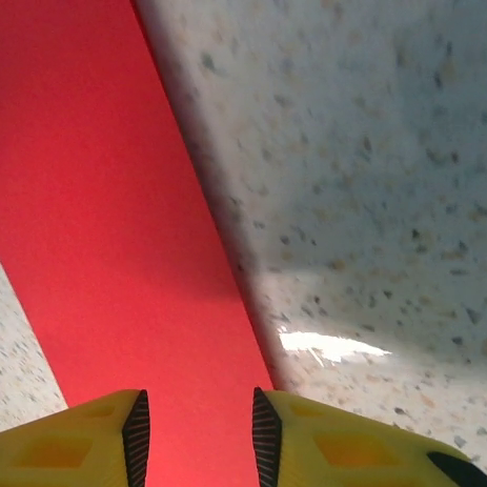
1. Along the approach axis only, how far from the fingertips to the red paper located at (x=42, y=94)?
approximately 2.7 inches
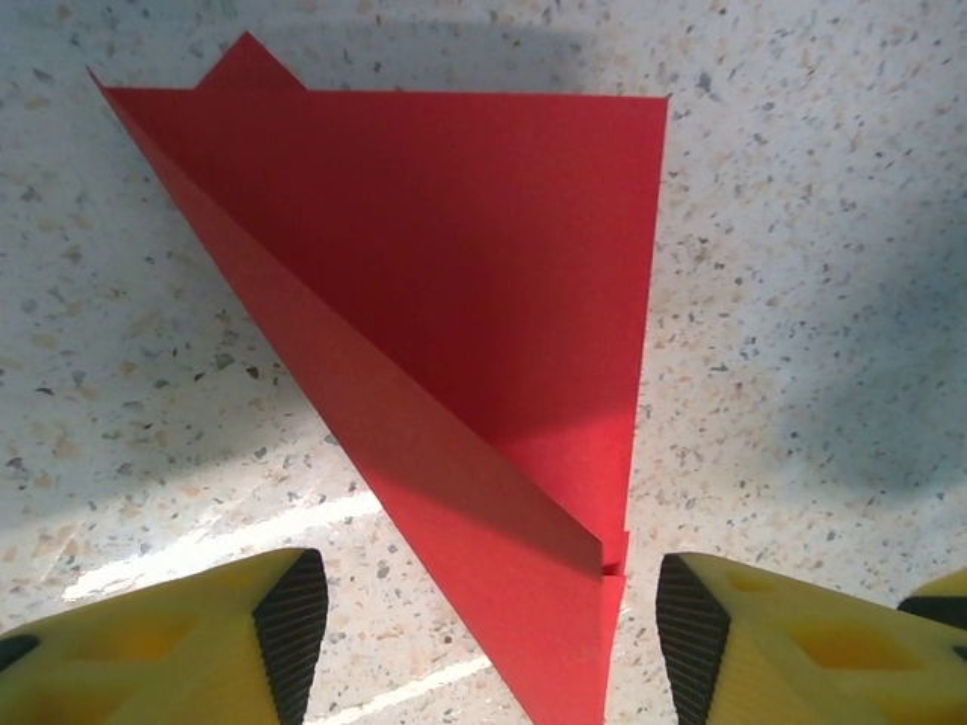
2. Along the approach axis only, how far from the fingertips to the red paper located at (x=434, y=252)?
approximately 1.4 inches
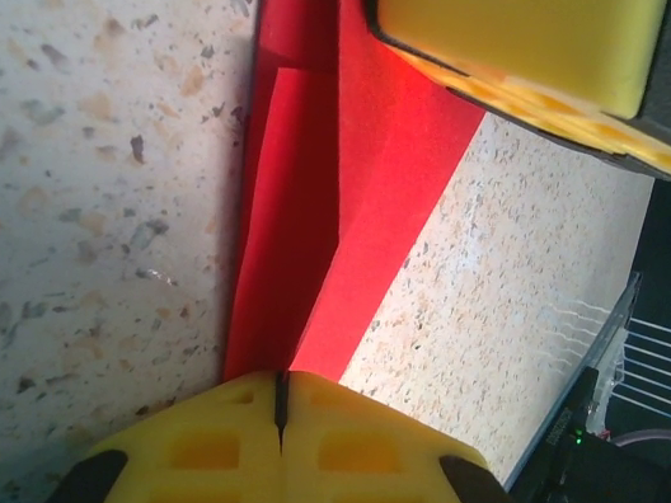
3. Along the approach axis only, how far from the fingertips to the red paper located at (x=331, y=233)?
approximately 0.4 inches
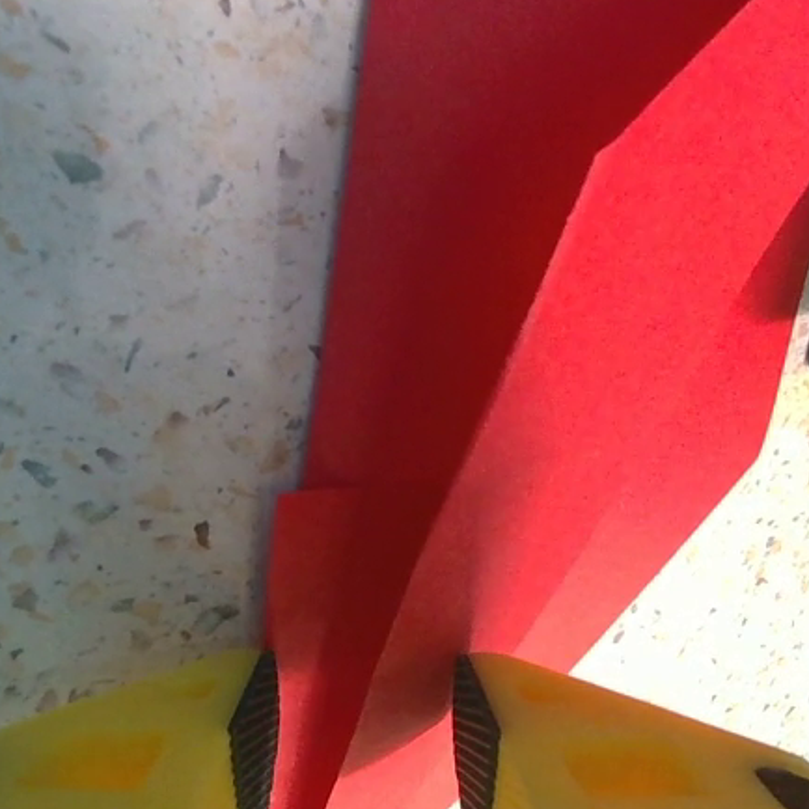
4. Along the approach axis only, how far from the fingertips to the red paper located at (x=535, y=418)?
approximately 0.6 inches
